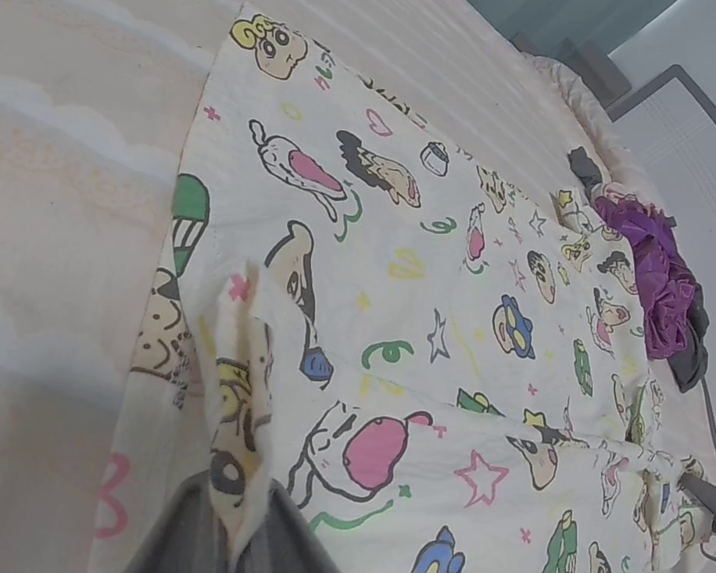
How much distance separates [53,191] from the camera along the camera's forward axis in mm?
93

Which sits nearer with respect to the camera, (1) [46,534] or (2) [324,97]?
(1) [46,534]

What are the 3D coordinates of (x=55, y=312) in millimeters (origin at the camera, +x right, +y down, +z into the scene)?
(-74, 7, 83)

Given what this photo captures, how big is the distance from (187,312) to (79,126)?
0.075 m

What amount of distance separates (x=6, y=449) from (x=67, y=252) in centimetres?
5.5

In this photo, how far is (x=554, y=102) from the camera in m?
1.050

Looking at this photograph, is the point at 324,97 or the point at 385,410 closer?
the point at 385,410

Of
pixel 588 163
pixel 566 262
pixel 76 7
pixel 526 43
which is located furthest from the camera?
pixel 526 43

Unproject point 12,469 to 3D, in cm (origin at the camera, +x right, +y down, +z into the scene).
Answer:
(-7.2, 4.2, 6.3)

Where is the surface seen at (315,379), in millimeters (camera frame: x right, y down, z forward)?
(-12, 28, 121)

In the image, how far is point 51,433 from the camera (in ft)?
0.236

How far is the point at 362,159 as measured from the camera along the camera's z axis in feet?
0.698

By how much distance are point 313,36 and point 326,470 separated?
266 mm

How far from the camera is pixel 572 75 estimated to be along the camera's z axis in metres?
1.257

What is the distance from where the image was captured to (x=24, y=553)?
0.058m

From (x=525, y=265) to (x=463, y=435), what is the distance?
0.195 metres

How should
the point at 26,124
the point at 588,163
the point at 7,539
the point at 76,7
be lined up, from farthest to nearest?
the point at 588,163 > the point at 76,7 > the point at 26,124 > the point at 7,539

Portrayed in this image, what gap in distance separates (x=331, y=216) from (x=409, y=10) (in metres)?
0.478

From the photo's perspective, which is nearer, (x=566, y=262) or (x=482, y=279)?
(x=482, y=279)

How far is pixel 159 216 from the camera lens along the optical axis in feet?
0.377

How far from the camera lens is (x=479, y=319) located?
0.224m

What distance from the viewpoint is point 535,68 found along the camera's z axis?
1248 millimetres

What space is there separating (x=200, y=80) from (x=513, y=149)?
15.80 inches
